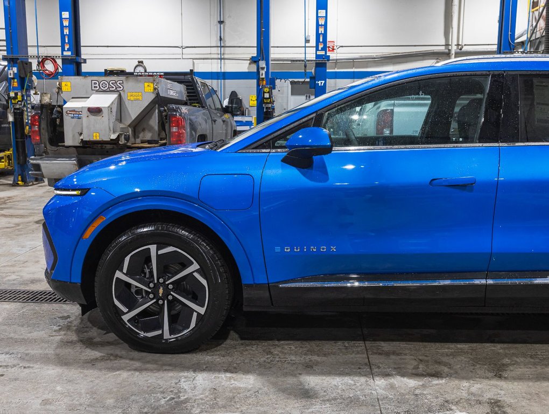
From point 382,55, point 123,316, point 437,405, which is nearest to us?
point 437,405

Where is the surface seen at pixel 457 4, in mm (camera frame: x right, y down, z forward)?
(5801, -6414, 16281)

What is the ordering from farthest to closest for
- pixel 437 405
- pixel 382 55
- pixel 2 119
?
pixel 382 55, pixel 2 119, pixel 437 405

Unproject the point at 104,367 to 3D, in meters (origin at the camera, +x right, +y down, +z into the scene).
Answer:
(-0.90, 0.86, 2.74)

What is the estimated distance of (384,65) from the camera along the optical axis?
1683cm

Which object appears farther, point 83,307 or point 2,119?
point 2,119

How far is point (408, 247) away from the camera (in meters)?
2.64

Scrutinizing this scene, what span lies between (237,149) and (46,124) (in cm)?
550

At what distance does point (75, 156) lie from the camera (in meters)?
6.98

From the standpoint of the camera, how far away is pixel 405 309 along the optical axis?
2.76 m

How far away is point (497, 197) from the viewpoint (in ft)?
8.44

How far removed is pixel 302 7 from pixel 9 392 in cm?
1608

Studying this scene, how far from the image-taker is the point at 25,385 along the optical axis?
255 cm

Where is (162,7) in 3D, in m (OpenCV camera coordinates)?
(-3.67, -6.55, 16.91)

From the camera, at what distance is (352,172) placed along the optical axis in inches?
103

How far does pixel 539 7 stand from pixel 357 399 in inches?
368

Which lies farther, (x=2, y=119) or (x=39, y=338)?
(x=2, y=119)

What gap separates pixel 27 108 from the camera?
34.0ft

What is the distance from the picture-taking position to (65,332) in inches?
127

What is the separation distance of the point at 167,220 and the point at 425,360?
1601 millimetres

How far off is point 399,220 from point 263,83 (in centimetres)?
796

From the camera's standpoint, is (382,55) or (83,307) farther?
(382,55)

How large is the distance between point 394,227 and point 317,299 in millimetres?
555
